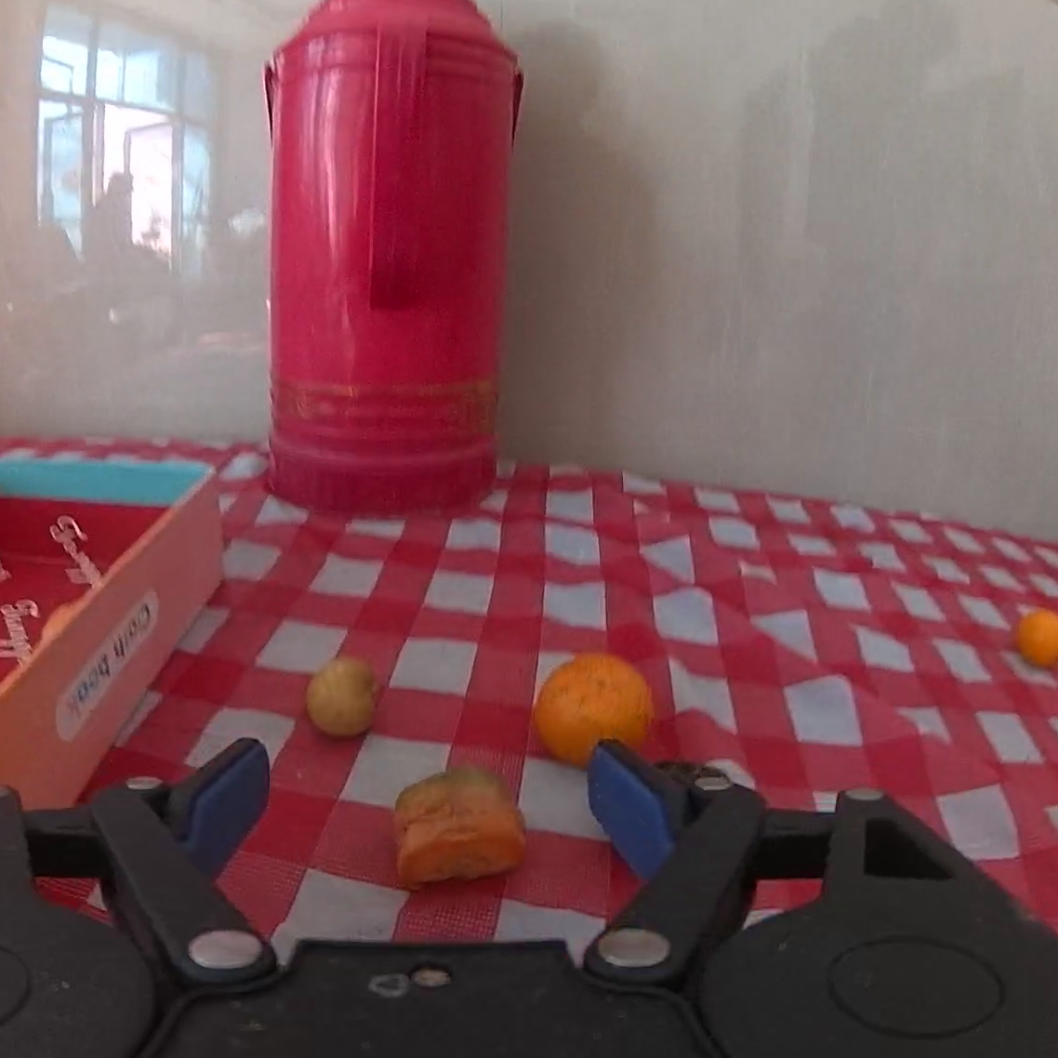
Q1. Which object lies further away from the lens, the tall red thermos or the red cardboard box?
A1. the tall red thermos

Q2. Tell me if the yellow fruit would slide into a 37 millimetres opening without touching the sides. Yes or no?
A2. yes

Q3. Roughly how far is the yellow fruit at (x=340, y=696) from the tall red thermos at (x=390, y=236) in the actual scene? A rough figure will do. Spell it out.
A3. two hundred twenty-five millimetres

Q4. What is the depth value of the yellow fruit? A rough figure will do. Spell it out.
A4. two hundred twenty-five millimetres

